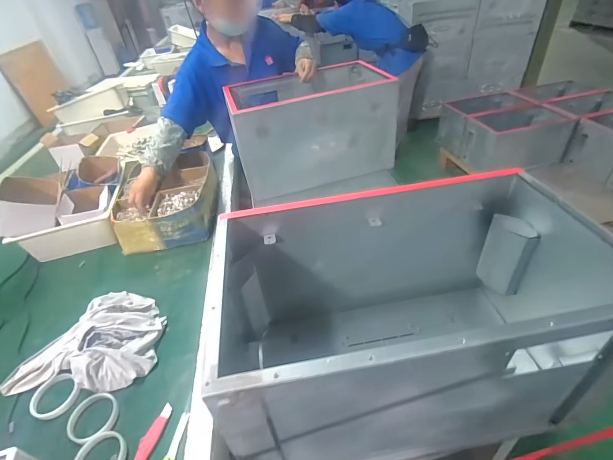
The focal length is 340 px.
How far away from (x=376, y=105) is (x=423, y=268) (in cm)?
53.9

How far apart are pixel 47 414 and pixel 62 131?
5.208 ft

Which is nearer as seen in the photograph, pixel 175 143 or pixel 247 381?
pixel 247 381

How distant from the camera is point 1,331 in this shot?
83.2 cm

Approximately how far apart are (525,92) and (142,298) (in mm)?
2678

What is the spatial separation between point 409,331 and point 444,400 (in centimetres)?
19.5

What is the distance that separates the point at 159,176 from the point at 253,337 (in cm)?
66.1

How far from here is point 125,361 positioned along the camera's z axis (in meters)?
0.665

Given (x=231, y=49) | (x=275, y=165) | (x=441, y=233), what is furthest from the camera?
(x=231, y=49)

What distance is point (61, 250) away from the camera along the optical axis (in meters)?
1.001

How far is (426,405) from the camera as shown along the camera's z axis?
518 mm

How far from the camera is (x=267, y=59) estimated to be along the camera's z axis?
123.1cm

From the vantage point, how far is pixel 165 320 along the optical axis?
77.7 cm

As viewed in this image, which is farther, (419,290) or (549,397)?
(419,290)

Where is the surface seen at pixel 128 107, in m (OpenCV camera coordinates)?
(-0.950, -0.657, 1.790)

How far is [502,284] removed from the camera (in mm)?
650

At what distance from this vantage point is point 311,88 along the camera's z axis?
1.252 m

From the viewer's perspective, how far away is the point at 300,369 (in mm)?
338

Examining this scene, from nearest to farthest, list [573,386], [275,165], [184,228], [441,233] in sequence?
[573,386], [441,233], [184,228], [275,165]

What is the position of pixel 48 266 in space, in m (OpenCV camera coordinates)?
(-0.759, 0.107, 0.991)

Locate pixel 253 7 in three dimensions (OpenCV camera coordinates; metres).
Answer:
(-0.190, -0.799, 1.200)

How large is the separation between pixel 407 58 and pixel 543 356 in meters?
2.114
